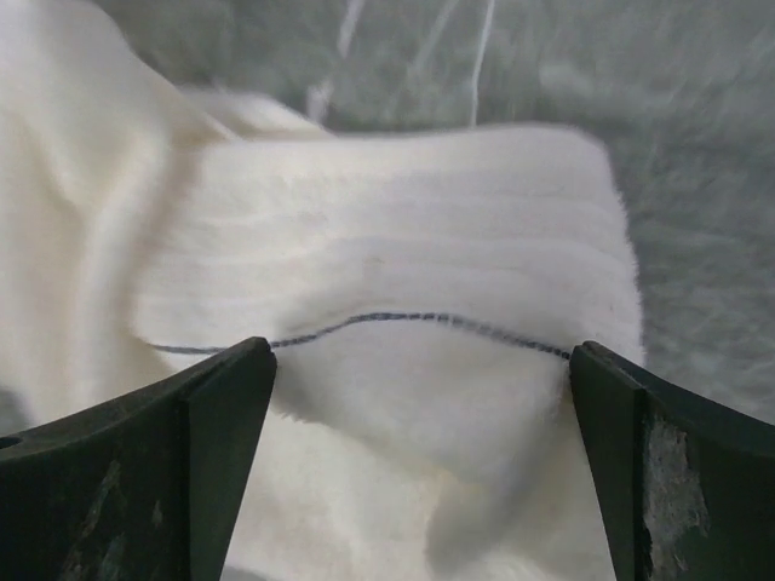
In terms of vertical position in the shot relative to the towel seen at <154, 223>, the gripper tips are further down.
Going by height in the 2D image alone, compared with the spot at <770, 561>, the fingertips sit higher.
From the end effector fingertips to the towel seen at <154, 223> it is 9.6 cm.
